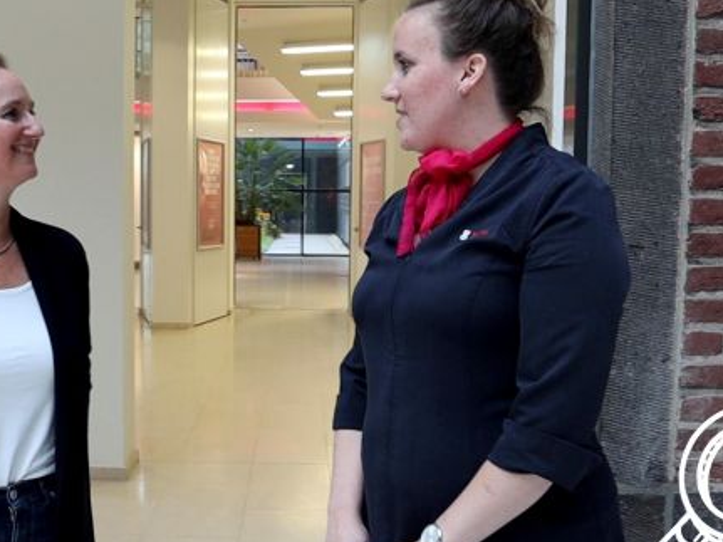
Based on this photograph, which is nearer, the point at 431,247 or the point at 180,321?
the point at 431,247

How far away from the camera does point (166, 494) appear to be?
18.0 feet

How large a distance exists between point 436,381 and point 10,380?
2.77ft

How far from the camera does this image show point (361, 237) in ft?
39.9

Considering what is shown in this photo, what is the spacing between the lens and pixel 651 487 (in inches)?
107

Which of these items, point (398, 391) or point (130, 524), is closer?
point (398, 391)

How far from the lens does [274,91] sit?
25.8m

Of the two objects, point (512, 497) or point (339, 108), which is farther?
point (339, 108)

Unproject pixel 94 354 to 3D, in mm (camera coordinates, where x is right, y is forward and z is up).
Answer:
(-1419, 5772, -446)

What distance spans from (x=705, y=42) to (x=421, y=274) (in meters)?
1.40

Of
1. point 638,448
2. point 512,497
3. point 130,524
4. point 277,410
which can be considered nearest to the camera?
point 512,497

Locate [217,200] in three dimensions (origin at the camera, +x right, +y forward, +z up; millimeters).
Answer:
(-1682, 12789, 821)

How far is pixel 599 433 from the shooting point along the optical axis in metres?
2.79

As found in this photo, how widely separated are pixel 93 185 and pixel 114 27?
0.82m

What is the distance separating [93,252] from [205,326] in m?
6.57

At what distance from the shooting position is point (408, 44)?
1.68 metres

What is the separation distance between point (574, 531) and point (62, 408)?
3.20 feet

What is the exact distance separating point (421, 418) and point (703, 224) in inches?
52.6

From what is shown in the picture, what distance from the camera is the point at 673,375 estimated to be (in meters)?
2.73

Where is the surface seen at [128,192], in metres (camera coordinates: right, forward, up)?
(-1.24, 5.80, 0.42)

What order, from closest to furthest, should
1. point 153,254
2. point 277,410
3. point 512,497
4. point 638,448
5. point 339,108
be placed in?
point 512,497, point 638,448, point 277,410, point 153,254, point 339,108

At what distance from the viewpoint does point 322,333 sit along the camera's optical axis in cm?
1211

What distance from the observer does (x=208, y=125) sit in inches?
495
